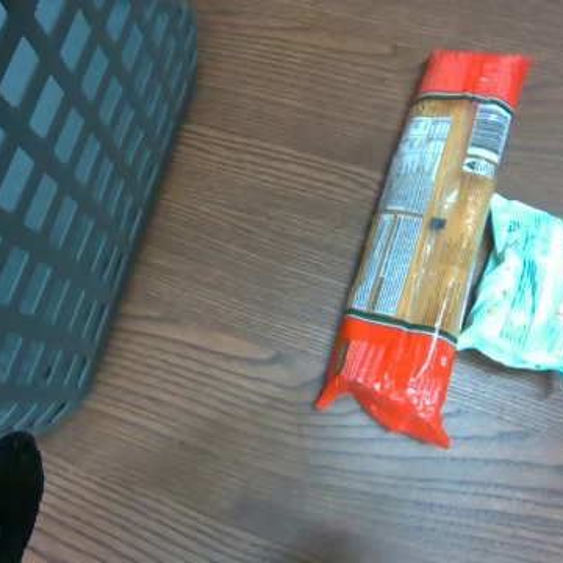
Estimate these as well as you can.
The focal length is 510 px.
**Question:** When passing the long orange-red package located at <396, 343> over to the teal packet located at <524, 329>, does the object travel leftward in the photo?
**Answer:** no

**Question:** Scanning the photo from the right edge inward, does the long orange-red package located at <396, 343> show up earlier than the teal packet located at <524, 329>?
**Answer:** no

